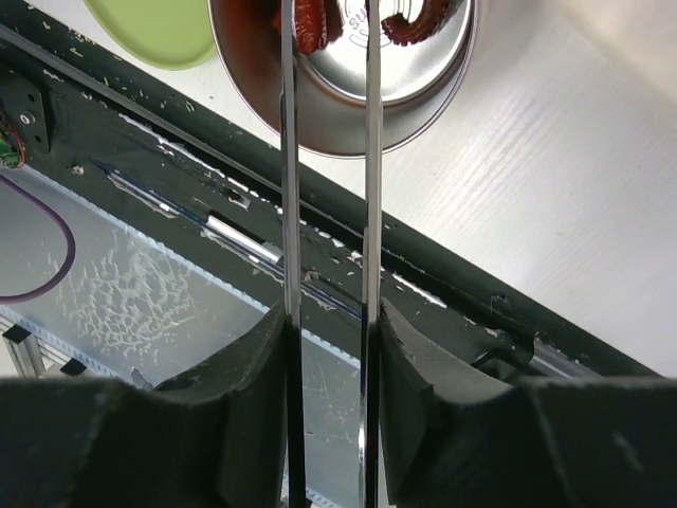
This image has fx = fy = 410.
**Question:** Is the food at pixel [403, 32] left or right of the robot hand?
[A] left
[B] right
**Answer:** B

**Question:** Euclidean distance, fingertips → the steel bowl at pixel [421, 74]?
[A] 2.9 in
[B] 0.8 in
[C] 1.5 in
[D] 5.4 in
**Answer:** D

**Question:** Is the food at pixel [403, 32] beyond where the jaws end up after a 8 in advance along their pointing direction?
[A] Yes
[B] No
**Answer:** B

